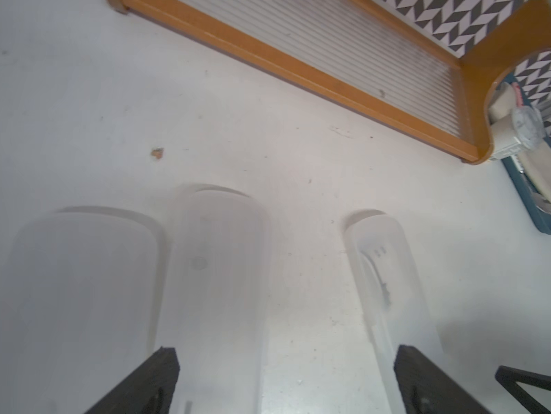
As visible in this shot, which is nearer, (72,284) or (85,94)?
(72,284)

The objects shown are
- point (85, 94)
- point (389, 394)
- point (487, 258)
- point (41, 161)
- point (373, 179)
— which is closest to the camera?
point (41, 161)

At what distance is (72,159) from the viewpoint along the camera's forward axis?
0.172m

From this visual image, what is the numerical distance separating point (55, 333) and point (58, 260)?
42mm

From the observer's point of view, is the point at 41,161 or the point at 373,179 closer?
the point at 41,161

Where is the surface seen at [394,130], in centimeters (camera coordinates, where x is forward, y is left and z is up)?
(34.0, -17.1, 10.1)

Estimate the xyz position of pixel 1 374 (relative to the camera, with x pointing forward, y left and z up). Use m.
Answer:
(0.126, 0.157, -0.089)

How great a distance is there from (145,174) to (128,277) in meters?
0.077

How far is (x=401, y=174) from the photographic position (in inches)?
12.57

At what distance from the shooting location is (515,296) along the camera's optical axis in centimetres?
35.0

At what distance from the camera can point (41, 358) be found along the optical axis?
0.438 ft

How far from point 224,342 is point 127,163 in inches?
6.05

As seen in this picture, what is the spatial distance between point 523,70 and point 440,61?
0.362 metres

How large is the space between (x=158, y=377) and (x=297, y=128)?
0.246 meters

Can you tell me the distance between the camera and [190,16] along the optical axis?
0.220 metres

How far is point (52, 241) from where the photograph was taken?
15.3 centimetres

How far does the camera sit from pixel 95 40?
20.5cm

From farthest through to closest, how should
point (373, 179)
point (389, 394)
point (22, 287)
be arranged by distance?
1. point (373, 179)
2. point (389, 394)
3. point (22, 287)

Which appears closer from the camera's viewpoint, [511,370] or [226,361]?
[226,361]

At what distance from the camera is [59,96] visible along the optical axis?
182 mm

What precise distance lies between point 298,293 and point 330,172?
0.439 feet

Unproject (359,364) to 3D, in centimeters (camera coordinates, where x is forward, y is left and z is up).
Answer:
(21.5, -8.0, -14.2)

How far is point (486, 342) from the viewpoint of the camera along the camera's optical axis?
29.5 centimetres
